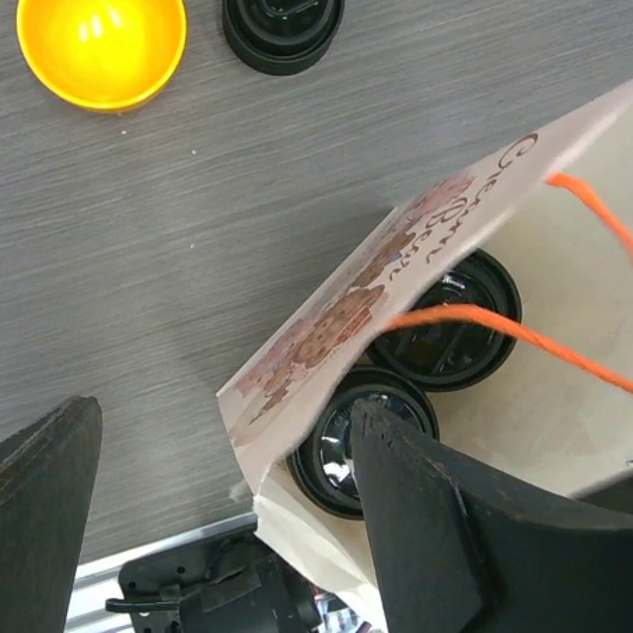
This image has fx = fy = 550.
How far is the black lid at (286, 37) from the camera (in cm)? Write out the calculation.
Actual size: about 7.9 cm
Edge pixels: (226, 37), (332, 37)
Size in the image = 332 - 226 = 106 px
Distance from the camera = focal length * actual size / size in the image = 550 * 7.9 / 106 = 41.0 cm
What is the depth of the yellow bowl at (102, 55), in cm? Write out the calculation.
Actual size: about 10.4 cm
Edge pixels: (24, 56), (181, 56)
Size in the image = 181 - 24 = 157 px
Distance from the camera = focal length * actual size / size in the image = 550 * 10.4 / 157 = 36.4 cm
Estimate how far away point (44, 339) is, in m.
0.428
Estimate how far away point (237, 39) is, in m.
0.401
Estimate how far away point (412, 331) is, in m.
0.305
